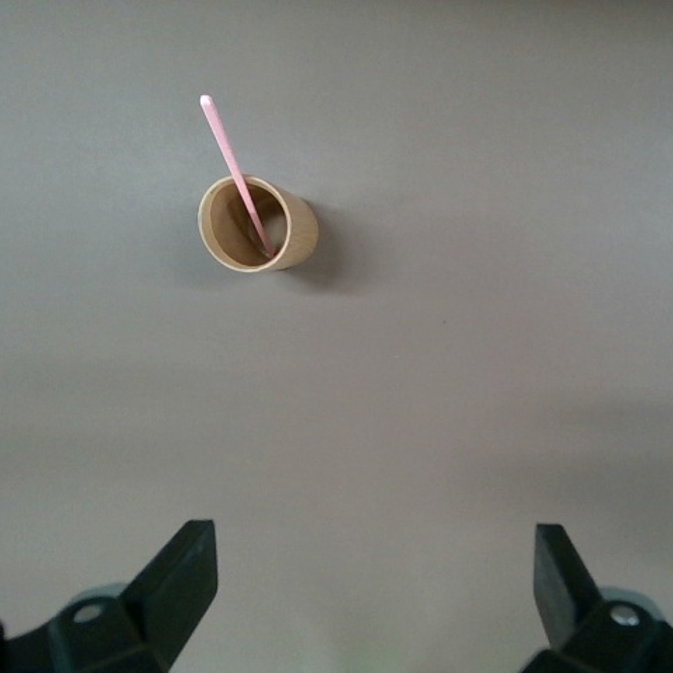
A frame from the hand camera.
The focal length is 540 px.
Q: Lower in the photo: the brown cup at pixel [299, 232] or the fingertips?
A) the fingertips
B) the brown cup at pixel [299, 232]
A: A) the fingertips
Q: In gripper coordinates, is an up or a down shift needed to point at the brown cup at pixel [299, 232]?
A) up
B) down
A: A) up
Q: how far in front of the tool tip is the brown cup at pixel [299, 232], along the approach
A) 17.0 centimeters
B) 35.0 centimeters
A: B) 35.0 centimeters
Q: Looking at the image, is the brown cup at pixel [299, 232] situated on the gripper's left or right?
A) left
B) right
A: A) left
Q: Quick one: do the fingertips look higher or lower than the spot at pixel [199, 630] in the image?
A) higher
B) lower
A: A) higher
